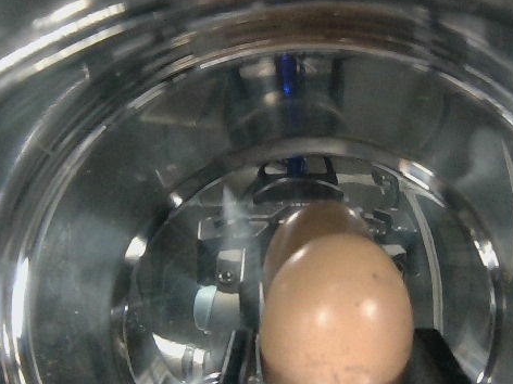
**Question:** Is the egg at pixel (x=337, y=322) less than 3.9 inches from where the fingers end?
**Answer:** yes

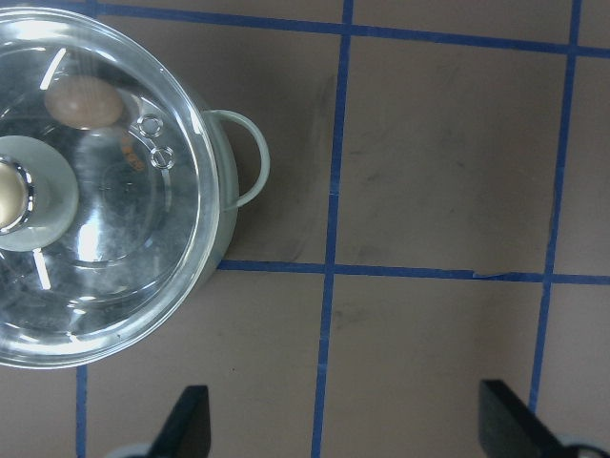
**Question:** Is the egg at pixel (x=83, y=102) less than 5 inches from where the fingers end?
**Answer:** no

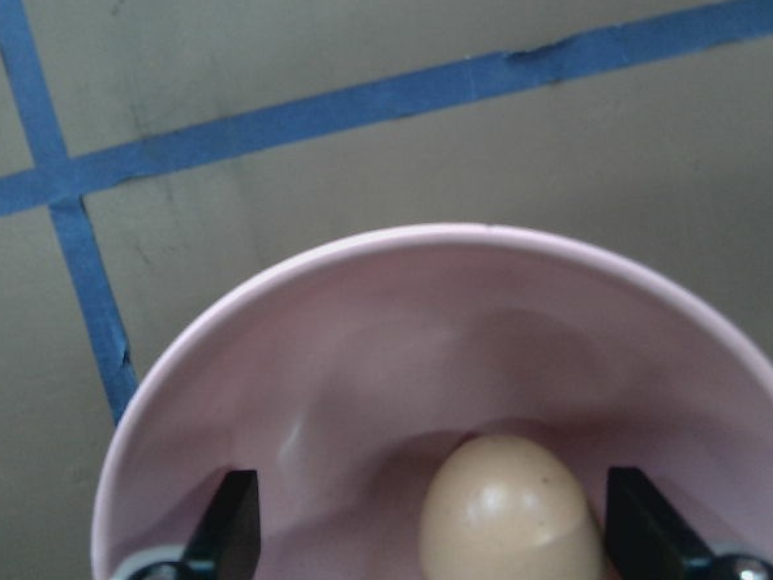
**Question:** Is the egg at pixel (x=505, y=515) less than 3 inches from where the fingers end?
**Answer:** yes

